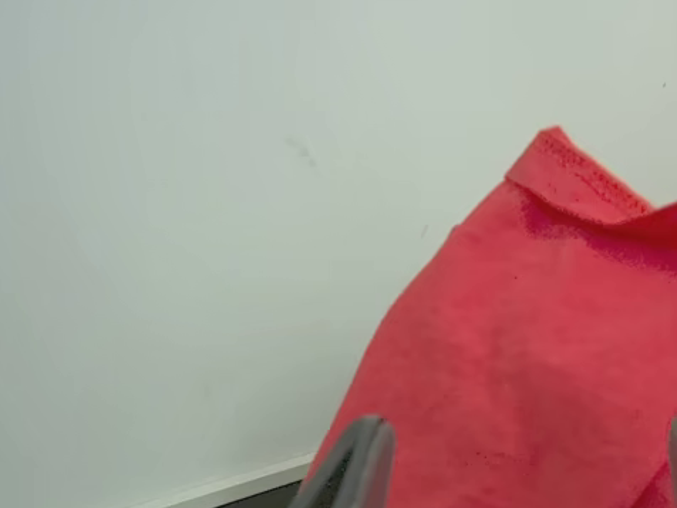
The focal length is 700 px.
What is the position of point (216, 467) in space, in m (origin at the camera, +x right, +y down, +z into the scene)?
(-0.130, 0.230, 0.771)

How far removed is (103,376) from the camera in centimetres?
66.5

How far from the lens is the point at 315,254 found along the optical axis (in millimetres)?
740

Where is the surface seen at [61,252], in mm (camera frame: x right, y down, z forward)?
(-209, 3, 610)

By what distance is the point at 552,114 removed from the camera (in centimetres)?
84.3

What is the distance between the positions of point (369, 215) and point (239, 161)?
0.15 meters

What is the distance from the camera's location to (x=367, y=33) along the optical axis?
2.242 ft

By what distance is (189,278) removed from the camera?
0.68 m

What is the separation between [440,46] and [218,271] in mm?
309

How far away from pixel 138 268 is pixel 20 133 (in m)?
0.14

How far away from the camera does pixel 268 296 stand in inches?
28.71

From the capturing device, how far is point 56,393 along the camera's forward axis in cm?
64.7

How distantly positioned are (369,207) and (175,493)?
0.36 metres

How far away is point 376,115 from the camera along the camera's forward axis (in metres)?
0.72

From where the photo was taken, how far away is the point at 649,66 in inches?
35.58

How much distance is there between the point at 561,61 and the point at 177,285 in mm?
496

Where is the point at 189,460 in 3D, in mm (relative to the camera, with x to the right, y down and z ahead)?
(-153, 215, 750)

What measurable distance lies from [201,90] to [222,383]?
281 millimetres
